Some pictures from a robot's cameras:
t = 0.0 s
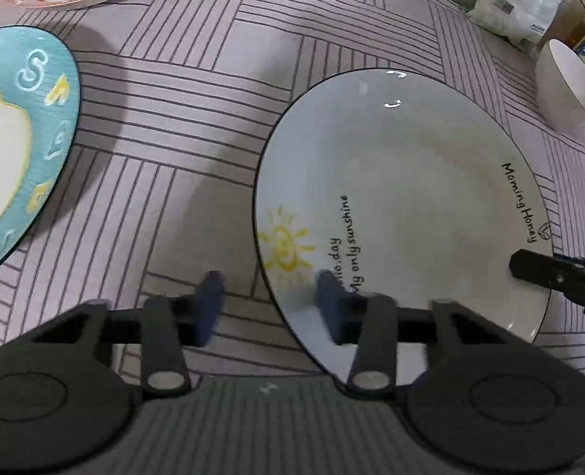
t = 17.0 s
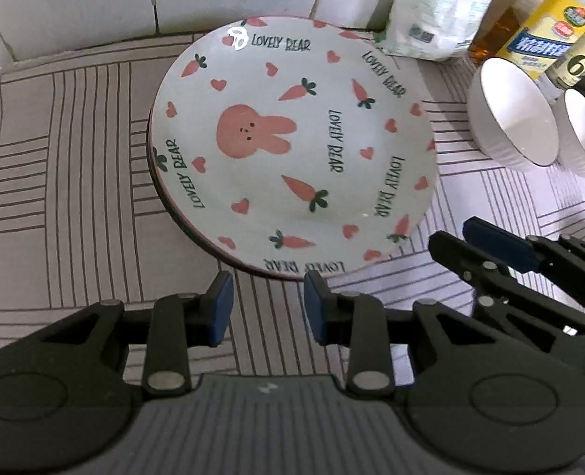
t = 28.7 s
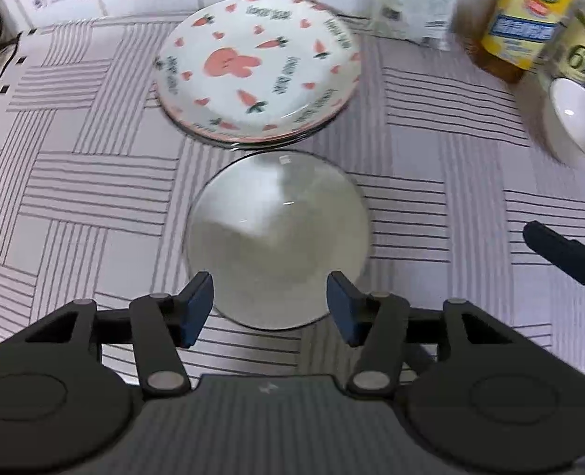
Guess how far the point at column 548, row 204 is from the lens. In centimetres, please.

31.4 cm

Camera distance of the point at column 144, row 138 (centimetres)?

32.0 cm

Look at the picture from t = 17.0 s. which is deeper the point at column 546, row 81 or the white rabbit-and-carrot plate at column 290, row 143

the point at column 546, row 81

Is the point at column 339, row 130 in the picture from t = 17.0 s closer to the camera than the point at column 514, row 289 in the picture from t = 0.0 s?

no

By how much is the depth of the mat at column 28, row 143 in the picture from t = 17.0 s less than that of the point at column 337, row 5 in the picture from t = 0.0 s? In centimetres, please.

3.4 cm

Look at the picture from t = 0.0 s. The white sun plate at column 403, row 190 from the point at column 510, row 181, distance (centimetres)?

7.8 cm

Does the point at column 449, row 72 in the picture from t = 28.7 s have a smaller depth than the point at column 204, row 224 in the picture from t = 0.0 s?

no

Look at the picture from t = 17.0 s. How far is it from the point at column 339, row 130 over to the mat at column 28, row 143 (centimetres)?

24.9 cm

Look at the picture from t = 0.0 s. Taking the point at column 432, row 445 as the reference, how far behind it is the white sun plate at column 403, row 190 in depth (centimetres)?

13.6 cm

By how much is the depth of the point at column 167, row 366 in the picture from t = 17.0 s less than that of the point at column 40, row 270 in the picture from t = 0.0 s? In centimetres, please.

8.4 cm

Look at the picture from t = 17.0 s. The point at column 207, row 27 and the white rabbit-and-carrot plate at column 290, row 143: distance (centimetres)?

14.0 cm

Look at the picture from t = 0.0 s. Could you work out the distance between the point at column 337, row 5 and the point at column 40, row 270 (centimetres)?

29.1 cm

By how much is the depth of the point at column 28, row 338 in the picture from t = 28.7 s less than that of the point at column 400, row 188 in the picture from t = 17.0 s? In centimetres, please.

18.2 cm

